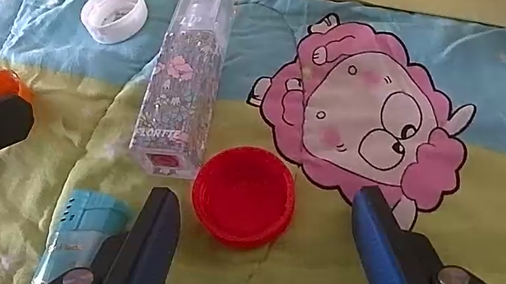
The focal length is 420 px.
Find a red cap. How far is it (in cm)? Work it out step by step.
Position in the image: (244, 194)
Edge pixels: (206, 228), (283, 164)
Apparent span = √((283 − 206)² + (228 − 164)²) = 100 px
Physical span ≈ 3.0 cm
Distance = focal length × physical span ÷ apparent span = 420 × 3.0 ÷ 100 = 12.6 cm
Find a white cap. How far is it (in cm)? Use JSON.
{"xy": [114, 14], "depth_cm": 19.0}
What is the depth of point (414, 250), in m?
0.087
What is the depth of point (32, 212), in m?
0.135
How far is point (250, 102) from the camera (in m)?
0.154
